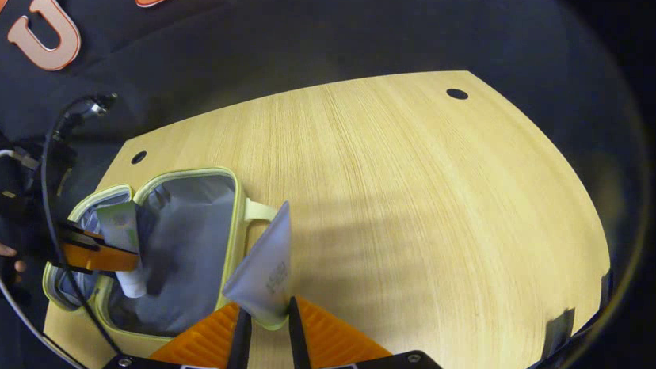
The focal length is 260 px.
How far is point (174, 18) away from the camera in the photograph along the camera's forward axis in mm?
350

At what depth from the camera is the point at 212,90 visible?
1.836 feet

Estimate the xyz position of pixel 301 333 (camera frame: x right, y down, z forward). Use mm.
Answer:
(-8, 77, 99)

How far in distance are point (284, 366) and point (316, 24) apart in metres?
0.666

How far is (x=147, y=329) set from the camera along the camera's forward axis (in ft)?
0.747

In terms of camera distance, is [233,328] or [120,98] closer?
[233,328]

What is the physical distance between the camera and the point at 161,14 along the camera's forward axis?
1.076 ft

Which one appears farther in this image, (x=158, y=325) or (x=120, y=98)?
(x=120, y=98)

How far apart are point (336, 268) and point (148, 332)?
0.909 ft

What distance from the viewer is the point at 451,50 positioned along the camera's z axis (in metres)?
0.543

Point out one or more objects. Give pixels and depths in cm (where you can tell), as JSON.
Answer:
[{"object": "small grey tube", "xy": [262, 273]}, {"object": "suitcase handle", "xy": [254, 211], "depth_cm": 33.2}]

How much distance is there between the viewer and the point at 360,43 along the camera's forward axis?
0.519 meters

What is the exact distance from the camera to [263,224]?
35.6 centimetres

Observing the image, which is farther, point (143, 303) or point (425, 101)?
point (425, 101)

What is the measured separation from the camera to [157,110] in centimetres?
56.1

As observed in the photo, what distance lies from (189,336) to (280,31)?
587 millimetres

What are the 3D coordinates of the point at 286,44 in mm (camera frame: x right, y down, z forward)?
(-71, -356, 491)

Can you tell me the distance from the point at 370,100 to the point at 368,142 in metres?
0.168
